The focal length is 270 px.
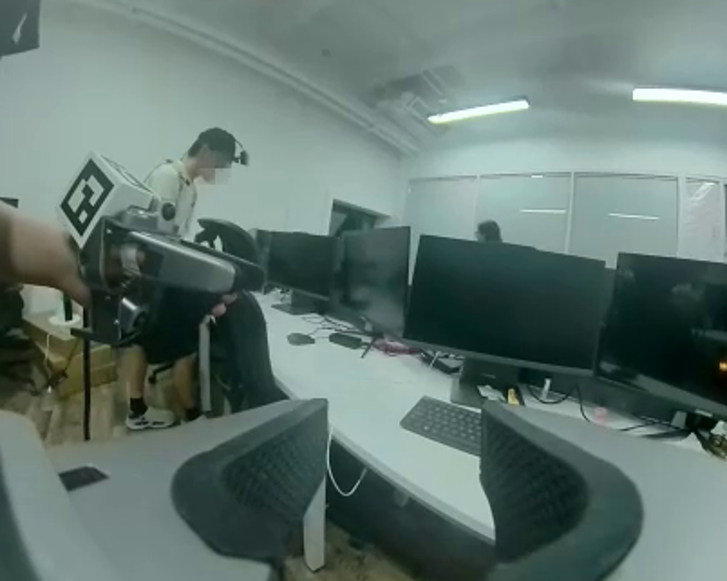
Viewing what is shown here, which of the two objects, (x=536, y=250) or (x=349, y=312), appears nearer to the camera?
(x=536, y=250)

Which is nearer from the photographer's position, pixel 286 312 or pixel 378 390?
pixel 378 390

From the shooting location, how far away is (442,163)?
361.5cm

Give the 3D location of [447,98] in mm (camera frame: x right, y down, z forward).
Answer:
(1092, -2628, 3099)

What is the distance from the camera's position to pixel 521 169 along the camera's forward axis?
2.83m

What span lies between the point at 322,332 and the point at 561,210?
9.617 feet

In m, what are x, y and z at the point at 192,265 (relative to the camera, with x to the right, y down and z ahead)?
(-0.131, -0.017, 0.196)

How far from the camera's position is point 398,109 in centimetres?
318.3

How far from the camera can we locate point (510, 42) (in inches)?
78.49

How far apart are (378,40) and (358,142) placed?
4.396 feet

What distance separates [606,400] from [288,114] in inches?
139.87

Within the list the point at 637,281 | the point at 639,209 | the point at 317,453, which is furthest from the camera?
the point at 639,209

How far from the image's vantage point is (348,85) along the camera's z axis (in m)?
3.01

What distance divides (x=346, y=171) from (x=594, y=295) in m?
3.34

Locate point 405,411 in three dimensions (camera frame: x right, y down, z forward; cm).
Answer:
(9.7, 29.6, 63.5)

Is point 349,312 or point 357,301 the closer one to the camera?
point 357,301

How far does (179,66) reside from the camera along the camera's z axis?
1887 millimetres

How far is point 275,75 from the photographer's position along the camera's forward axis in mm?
2365

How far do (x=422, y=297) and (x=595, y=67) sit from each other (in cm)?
378.2

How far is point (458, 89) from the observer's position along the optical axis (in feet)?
9.71

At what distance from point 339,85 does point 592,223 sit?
134.85 inches

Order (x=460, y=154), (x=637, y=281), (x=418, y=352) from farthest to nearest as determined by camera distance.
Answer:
1. (x=460, y=154)
2. (x=418, y=352)
3. (x=637, y=281)

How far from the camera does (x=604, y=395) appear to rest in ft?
2.00
